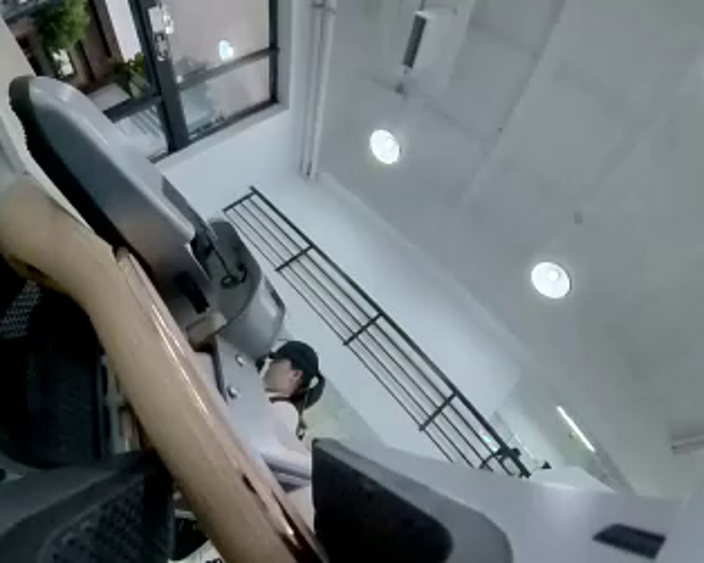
A straight line from the surface at 458,146 to the surface at 415,337 would be 244 cm long.
Looking at the surface at 171,173 and the surface at 303,241, what sits nearer the lens is the surface at 171,173.
The z-distance from the camera to the surface at 541,229 is 417 cm.
The real-world distance between the surface at 133,131 and the surface at 541,229 is approximately 505 cm.
Looking at the surface at 133,131 and the surface at 438,200, the camera sits closer to the surface at 133,131.
